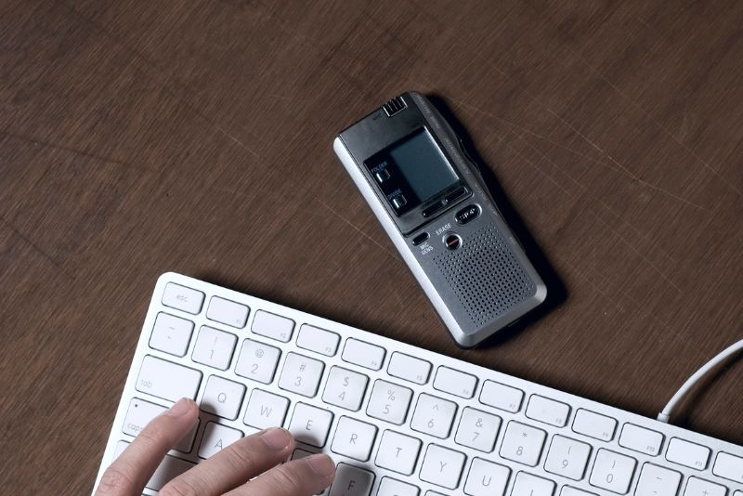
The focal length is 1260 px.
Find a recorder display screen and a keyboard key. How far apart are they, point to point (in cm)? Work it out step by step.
Recorder display screen: pixel (411, 171), depth ≈ 53.5 cm
Keyboard key: pixel (144, 418), depth ≈ 51.5 cm
Offset in the image plane ≈ 15.0 cm
Depth offset = 53.5 - 51.5 = 2.0 cm
Straight-line distance = √(offset in the image plane² + depth offset²) = √(15.0² + 2.0²) = 15.1 cm
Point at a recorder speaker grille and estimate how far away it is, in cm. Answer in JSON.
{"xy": [486, 276], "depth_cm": 53.0}
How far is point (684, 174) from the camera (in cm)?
54.2
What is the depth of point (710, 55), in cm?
54.5
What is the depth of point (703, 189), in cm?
54.1
